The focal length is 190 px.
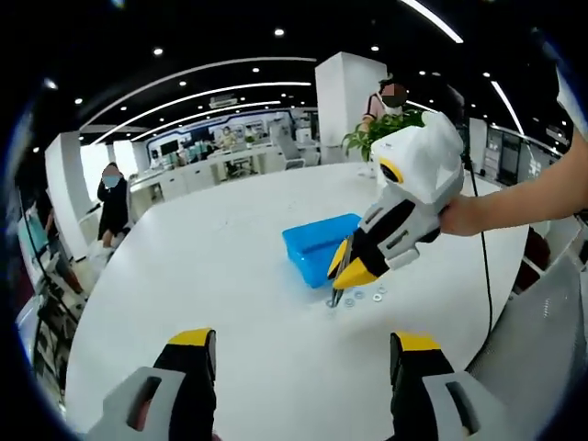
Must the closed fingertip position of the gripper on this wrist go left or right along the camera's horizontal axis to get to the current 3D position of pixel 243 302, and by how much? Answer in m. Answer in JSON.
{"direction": "left", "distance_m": 0.104}

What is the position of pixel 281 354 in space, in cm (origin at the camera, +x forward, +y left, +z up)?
(21.4, 2.9, -14.7)

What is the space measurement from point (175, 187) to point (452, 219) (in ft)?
8.914

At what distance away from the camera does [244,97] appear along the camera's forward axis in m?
3.963

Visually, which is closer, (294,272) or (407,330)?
(407,330)

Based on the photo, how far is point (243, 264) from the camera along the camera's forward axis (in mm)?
377

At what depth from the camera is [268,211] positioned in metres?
0.595

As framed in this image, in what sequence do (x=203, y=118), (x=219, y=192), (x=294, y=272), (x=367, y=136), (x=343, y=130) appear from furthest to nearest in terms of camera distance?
(x=203, y=118), (x=343, y=130), (x=219, y=192), (x=367, y=136), (x=294, y=272)

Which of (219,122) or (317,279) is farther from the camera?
(219,122)

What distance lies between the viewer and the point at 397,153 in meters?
0.129

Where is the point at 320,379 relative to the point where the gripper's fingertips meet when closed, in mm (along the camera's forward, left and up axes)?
(65, -14, -104)

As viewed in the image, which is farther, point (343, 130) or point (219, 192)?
point (343, 130)

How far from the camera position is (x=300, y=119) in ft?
15.298

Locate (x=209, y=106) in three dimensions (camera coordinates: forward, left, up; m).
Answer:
(3.791, 2.509, 3.508)

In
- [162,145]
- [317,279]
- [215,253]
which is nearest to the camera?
[317,279]

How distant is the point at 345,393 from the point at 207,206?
0.759m

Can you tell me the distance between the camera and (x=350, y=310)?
0.872 feet

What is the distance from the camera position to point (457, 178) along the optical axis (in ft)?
0.383

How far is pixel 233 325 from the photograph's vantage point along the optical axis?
253mm

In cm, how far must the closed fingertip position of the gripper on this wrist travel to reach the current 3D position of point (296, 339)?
14.0

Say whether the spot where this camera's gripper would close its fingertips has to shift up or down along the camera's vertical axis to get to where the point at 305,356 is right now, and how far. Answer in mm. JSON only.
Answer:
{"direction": "down", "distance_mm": 88}

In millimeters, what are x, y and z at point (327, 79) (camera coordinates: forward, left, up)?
(2450, -385, 2694)

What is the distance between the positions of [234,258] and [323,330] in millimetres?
247

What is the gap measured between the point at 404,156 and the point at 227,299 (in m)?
0.316

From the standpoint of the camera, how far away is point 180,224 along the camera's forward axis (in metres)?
0.577

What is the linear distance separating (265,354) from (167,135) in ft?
19.587

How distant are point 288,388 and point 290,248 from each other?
8.65 inches
